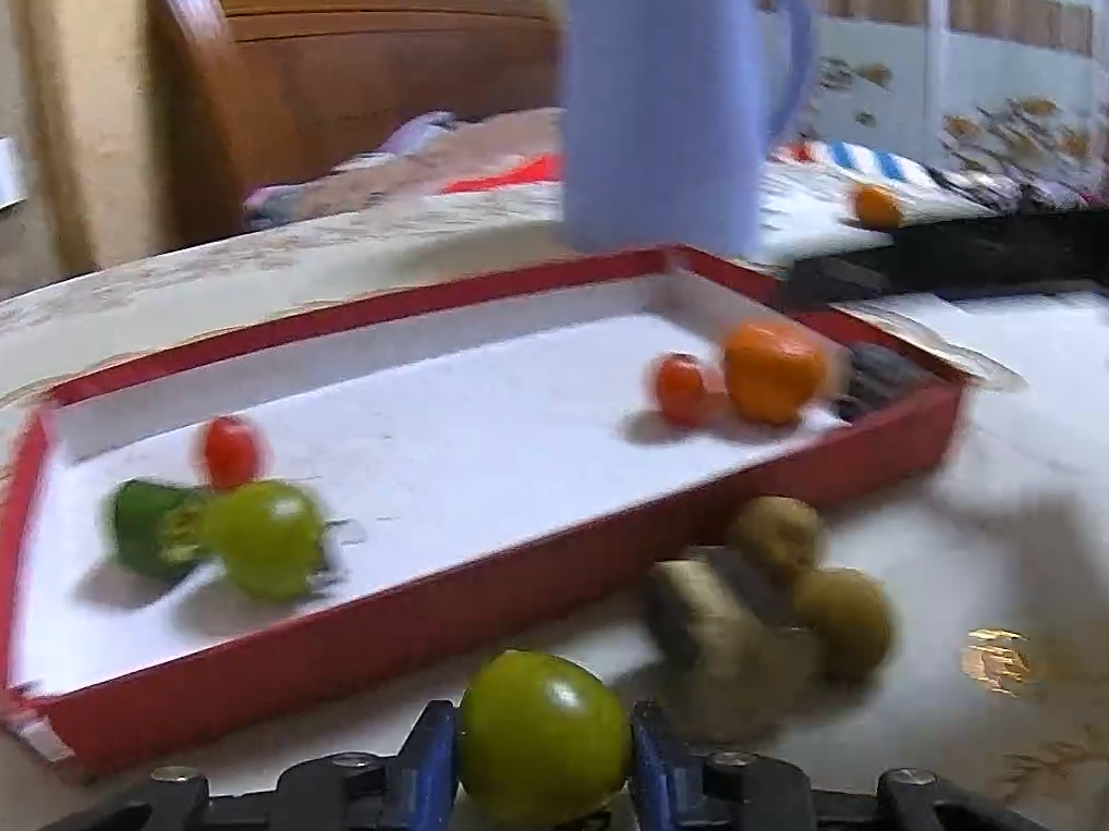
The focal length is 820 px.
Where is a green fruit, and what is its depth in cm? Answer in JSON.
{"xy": [540, 726], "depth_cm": 13.5}
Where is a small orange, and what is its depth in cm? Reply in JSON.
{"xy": [777, 363], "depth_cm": 29.1}
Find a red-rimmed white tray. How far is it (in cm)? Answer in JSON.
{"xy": [474, 423], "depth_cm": 31.2}
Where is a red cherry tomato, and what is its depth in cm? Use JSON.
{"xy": [232, 456], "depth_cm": 26.3}
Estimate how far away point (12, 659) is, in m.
0.170
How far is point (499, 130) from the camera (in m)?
1.606
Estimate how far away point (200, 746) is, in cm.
17.8
